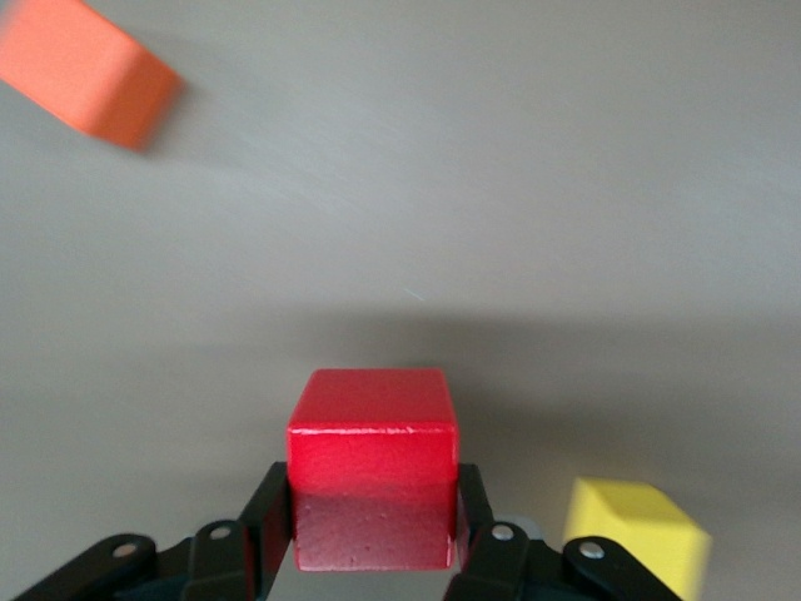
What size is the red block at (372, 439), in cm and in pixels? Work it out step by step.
Real size ≈ 6.8 cm
Endpoints: (372, 369), (372, 569)
Size in the image = 569 − 369 = 200 px
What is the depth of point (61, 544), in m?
0.30
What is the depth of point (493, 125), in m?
0.28
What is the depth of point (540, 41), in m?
0.27
